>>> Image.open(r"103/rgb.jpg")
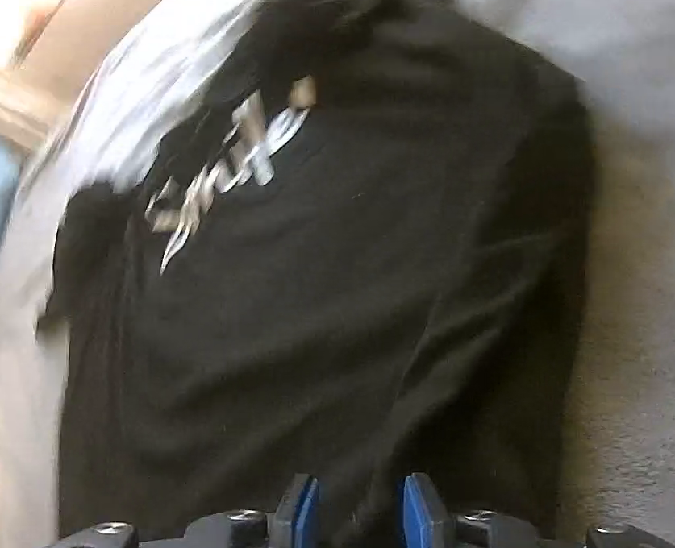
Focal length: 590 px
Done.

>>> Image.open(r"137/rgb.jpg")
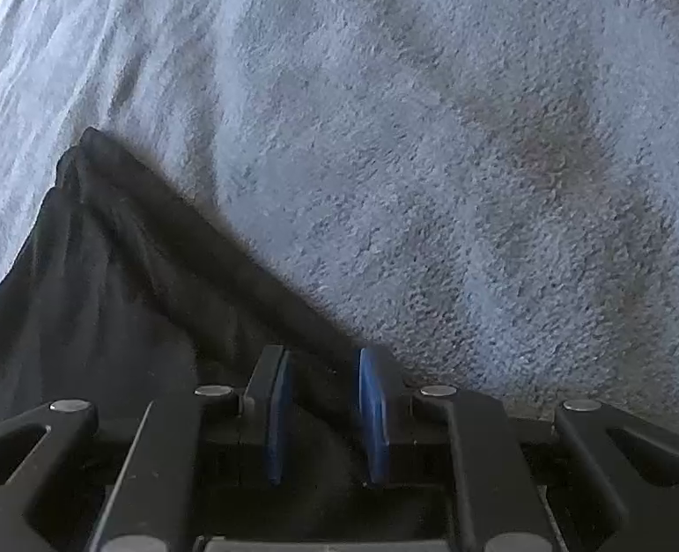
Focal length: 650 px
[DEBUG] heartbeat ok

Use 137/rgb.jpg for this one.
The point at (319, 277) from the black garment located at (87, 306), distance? They're about 11.8 cm apart.
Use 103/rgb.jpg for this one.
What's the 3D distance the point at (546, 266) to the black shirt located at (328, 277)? 11.0 cm or so.
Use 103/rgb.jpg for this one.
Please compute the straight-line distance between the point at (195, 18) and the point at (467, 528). Straight line: 70.6 cm.
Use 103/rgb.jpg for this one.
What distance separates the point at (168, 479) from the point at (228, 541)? Estimated: 23.9 cm.
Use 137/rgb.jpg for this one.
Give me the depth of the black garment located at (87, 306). 26.2 cm from the camera.
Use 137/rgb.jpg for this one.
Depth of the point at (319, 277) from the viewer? 19.8 cm from the camera.
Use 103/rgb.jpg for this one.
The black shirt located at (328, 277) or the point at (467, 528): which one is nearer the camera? the point at (467, 528)
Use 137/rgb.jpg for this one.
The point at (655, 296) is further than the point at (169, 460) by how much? The point at (655, 296) is 5.1 cm farther back.
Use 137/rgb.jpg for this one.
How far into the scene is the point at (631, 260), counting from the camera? 13.6 cm, roughly.
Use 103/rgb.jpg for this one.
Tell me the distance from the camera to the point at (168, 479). I'd estimate 29.9 cm.
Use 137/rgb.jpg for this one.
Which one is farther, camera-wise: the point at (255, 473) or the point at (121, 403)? The point at (121, 403) is further away.
